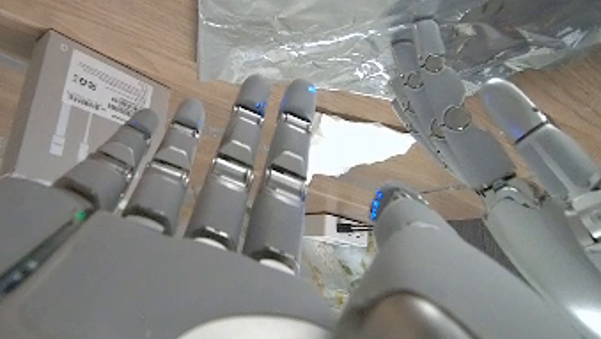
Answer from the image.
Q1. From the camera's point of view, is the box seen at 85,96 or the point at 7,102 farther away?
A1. The point at 7,102.

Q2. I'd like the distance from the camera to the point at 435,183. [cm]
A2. Approx. 57.8 cm.

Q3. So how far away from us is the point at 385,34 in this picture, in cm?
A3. Approx. 22.4 cm.

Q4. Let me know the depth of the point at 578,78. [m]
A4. Approx. 0.302 m.

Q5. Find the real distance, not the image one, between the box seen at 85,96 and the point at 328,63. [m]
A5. Approx. 0.177 m.

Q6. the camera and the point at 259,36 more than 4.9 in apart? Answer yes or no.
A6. Yes.

